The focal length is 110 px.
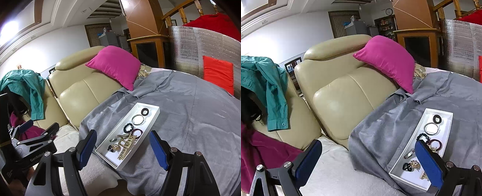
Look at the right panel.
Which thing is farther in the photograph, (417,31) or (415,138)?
(417,31)

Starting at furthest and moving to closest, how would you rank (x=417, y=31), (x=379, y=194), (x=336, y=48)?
1. (x=417, y=31)
2. (x=336, y=48)
3. (x=379, y=194)

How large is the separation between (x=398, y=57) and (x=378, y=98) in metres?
0.295

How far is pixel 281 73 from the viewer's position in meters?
0.576

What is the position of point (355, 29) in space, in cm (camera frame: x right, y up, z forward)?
(-28.0, 261.0, 372.6)

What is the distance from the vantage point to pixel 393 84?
0.673 metres

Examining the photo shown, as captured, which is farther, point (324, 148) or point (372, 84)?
point (372, 84)

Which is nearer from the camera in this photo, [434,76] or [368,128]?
[368,128]

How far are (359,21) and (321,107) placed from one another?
440.5 cm

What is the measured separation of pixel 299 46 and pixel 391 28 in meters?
3.752

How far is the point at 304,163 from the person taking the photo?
0.071 m

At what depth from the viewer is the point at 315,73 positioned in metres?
0.599

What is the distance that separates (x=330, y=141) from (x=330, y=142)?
0.41 inches

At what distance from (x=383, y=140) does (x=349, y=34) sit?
455.1 centimetres

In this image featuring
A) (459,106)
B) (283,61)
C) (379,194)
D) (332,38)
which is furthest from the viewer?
(332,38)

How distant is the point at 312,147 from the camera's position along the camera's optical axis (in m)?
0.092

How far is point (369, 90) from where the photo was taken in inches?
23.47

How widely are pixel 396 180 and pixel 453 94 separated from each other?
64.2cm

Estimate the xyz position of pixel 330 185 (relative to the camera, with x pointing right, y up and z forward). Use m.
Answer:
(-0.114, -0.295, 0.292)

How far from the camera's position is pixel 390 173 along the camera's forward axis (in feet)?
0.915

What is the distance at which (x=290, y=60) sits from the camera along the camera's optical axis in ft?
9.932

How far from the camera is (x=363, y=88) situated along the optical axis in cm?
58.9

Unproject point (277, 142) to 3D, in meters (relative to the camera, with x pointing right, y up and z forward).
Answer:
(-0.400, -0.198, 0.394)
